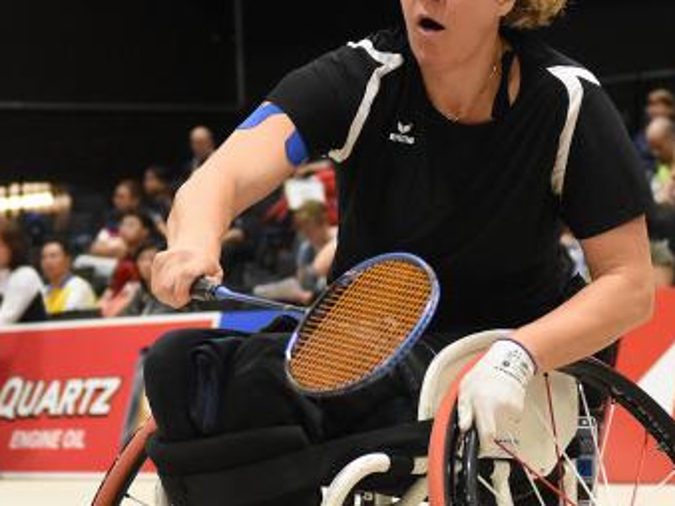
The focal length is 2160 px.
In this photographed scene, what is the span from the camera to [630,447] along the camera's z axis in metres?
9.90

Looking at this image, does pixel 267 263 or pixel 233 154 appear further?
pixel 267 263

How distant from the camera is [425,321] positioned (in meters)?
2.92

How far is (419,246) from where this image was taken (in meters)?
3.30

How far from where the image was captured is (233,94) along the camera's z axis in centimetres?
2483

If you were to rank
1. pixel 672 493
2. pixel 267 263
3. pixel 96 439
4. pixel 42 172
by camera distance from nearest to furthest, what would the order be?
pixel 672 493
pixel 96 439
pixel 267 263
pixel 42 172

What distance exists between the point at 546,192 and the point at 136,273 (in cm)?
1041

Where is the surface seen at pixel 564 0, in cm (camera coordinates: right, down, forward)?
(36, -40, 344)

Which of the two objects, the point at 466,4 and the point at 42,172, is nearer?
the point at 466,4

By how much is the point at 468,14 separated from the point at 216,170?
45 cm

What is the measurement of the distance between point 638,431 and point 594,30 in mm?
11709

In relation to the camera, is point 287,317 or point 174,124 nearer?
point 287,317

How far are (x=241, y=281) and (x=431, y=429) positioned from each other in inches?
488

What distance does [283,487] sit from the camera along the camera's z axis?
112 inches

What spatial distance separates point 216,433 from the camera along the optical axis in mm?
2874

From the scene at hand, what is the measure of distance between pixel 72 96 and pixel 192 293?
69.9 ft

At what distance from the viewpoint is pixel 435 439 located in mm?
2819

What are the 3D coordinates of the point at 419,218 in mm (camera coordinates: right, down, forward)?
(125, -53, 3302)

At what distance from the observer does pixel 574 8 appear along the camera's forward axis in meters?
20.7

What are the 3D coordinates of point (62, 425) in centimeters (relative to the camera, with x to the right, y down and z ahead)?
(-160, 100, 1249)

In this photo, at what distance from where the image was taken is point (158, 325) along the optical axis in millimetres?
11967

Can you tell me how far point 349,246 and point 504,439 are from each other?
1.77 feet

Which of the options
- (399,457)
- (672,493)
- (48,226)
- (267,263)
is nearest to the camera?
(399,457)
